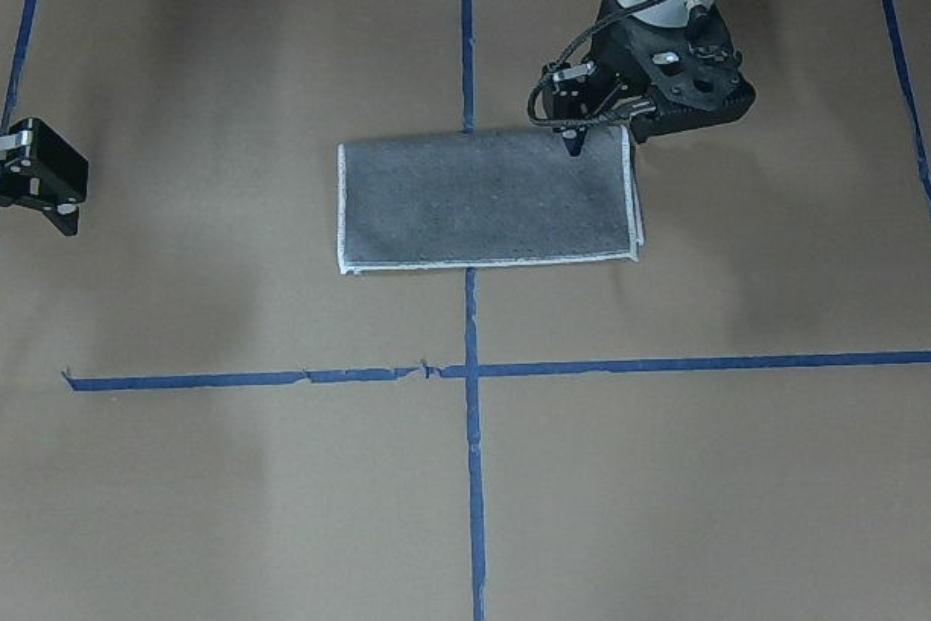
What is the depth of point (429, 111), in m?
0.928
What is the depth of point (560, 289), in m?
0.864
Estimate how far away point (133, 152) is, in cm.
89.7
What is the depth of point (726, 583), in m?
0.775
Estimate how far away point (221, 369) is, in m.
0.825
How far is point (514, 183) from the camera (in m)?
0.894
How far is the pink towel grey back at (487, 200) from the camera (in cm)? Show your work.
Endpoints: (339, 207), (635, 193)
True size ≈ 25.0 cm
Size in the image = √((635 − 339)² + (207 − 193)²) = 296 px
Focal length ≈ 1050 px
Distance = focal length × true size ÷ size in the image = 1050 × 25.0 ÷ 296 = 88.7 cm
